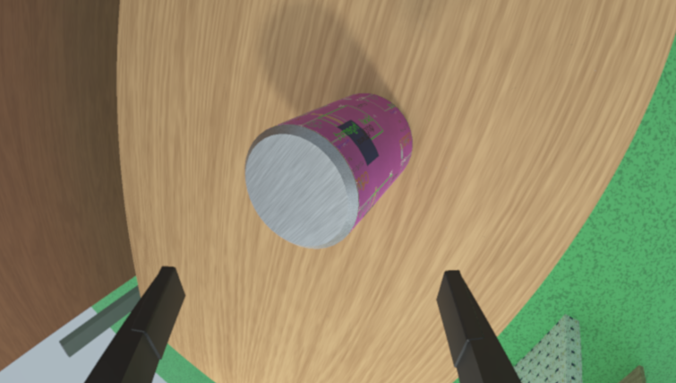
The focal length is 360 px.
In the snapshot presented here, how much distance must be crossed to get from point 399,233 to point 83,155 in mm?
588

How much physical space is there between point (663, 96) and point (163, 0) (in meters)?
1.237

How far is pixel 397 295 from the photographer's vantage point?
1.085 feet

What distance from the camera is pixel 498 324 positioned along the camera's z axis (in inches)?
11.45

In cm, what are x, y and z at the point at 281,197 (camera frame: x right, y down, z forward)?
(-3.1, 0.3, 19.7)

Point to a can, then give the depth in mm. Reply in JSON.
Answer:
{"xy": [327, 168], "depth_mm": 175}

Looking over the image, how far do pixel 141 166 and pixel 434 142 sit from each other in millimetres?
397

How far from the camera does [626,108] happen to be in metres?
0.181

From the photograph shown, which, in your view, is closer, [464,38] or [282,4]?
[464,38]

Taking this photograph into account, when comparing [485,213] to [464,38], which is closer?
[464,38]

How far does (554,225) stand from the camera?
236mm

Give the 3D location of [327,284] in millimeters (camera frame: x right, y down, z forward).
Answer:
(-11, 98, 368)

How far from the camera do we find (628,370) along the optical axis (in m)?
1.070

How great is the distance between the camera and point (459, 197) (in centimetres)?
26.5

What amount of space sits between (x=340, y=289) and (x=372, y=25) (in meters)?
0.253

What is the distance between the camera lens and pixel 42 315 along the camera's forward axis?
55.6 cm

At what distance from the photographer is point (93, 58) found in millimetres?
479

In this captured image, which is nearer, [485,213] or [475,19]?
[475,19]
